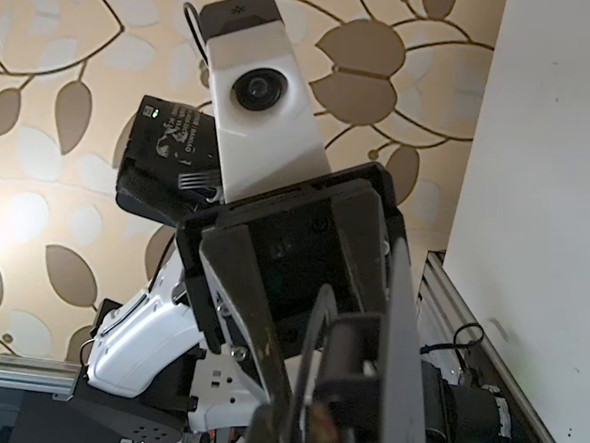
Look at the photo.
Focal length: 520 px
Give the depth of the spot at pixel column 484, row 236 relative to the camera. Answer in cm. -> About 72.1 cm.
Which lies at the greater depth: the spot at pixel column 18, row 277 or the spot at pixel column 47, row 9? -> That's the spot at pixel column 18, row 277.
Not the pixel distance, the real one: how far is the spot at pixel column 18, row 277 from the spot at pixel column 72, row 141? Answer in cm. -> I get 24.9 cm.
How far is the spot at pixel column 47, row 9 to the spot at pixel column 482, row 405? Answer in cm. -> About 75.9 cm, straight-line.
